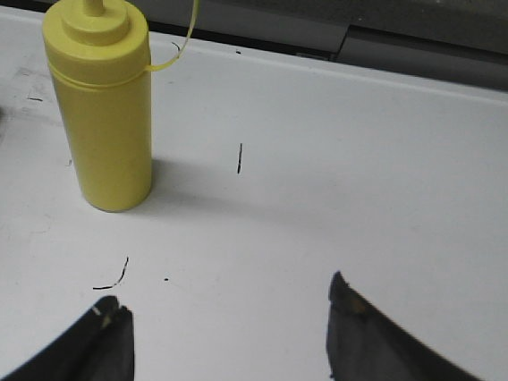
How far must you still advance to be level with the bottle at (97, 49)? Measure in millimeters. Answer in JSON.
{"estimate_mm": 164}
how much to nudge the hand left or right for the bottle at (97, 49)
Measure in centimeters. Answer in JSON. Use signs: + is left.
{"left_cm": 7.2}
